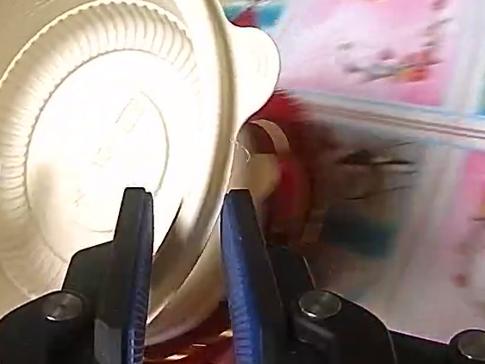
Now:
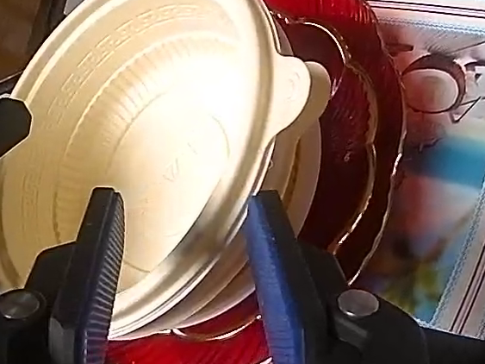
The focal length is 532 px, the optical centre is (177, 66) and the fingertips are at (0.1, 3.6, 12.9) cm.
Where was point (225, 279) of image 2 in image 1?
[188, 298]
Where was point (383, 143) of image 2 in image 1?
[310, 220]
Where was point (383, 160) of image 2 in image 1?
[308, 234]
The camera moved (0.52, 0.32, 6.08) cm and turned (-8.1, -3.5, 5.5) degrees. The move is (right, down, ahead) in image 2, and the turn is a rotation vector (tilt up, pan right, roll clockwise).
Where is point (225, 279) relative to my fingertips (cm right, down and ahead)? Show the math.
Match in image 1: (188, 298)
Lens distortion: too large to triangulate
Estimated depth ≈ 14.9 cm
Right of the camera ≈ 1.4 cm
Down from the camera ≈ 6.3 cm
Offset = (right, down, depth) - fingertips = (1.4, 6.3, 14.9) - (0.1, 3.6, 12.9) = (1.3, 2.7, 2.0) cm
Between the fingers? no
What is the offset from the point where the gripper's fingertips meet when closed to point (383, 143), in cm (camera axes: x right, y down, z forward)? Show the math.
Match in image 1: (310, 220)
Lens distortion: too large to triangulate
Estimated depth ≈ 18.7 cm
Right of the camera ≈ 7.7 cm
Down from the camera ≈ 2.9 cm
Offset = (right, down, depth) - fingertips = (7.7, 2.9, 18.7) - (0.1, 3.6, 12.9) = (7.6, -0.7, 5.8) cm
Between the fingers? no
